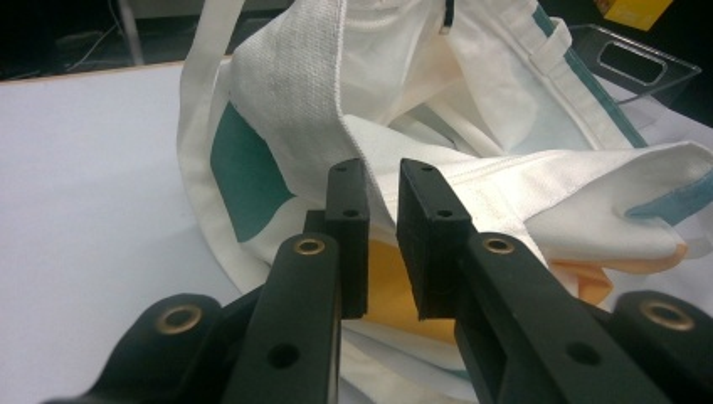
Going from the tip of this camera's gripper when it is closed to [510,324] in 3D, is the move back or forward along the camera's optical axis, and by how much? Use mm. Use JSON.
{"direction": "back", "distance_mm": 50}

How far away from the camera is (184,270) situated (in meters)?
0.23

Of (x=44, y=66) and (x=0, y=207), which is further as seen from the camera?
(x=44, y=66)

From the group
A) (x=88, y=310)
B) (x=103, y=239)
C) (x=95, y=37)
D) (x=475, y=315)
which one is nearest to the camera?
(x=475, y=315)

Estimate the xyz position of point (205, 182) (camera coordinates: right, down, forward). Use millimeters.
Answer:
(-97, -13, 236)

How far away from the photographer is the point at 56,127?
0.30 metres

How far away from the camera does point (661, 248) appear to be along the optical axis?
0.18 meters

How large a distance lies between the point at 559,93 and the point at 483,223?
0.739 ft

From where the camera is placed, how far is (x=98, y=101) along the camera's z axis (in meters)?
0.34

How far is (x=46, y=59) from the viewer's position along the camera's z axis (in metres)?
1.46

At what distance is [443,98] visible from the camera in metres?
0.30

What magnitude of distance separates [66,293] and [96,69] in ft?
5.51

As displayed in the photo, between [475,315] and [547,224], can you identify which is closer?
[475,315]

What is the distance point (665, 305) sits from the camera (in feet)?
0.20

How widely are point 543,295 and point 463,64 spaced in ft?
0.83

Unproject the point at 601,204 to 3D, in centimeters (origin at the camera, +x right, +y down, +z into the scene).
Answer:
(11.9, 0.1, 17.7)

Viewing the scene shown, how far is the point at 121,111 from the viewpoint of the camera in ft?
1.08

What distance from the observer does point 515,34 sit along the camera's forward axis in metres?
0.28

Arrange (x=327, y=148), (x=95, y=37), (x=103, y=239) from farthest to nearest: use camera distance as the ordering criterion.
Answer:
(x=95, y=37), (x=103, y=239), (x=327, y=148)

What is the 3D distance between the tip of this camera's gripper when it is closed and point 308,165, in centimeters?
3.1

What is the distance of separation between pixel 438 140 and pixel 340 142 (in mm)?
218

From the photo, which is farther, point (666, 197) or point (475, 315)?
point (666, 197)

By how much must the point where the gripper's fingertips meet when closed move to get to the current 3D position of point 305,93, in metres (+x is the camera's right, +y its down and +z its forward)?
(-0.021, -0.030, 0.010)

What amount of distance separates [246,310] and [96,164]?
27.8 cm

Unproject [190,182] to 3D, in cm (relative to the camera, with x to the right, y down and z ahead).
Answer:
(-10.7, -1.3, 23.5)

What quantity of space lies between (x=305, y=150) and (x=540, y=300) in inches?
3.46

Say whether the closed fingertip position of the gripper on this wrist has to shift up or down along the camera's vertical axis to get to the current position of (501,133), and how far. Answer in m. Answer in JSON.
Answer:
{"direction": "up", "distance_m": 0.053}
